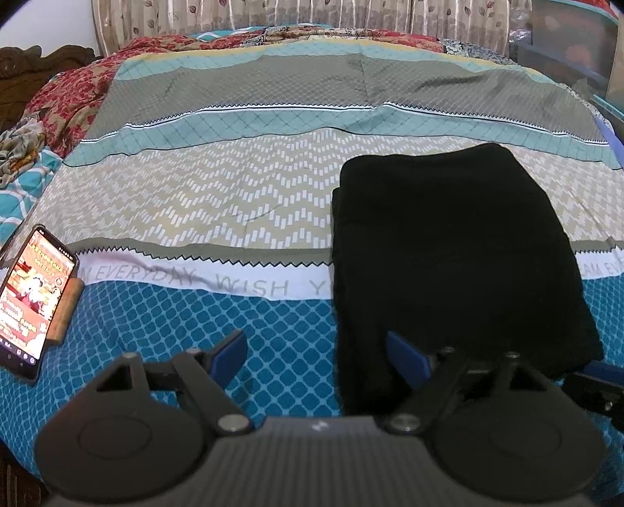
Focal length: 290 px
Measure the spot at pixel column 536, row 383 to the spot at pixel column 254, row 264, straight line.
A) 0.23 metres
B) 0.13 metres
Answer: A)
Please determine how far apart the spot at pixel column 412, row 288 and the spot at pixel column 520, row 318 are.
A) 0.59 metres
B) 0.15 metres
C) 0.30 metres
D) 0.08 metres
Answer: D)
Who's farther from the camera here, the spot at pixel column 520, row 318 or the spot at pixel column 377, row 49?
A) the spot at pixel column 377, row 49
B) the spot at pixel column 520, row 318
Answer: A)
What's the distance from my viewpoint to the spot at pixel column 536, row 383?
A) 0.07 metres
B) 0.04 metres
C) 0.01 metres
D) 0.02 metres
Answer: A)
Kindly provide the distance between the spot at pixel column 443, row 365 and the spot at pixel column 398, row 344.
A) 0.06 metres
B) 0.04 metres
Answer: B)
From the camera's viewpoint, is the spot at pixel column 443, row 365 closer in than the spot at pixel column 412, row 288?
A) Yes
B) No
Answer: A)
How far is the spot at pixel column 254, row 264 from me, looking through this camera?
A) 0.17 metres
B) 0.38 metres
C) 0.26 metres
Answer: C)
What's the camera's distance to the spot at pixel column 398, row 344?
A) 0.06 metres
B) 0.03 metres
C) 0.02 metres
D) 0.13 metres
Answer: D)
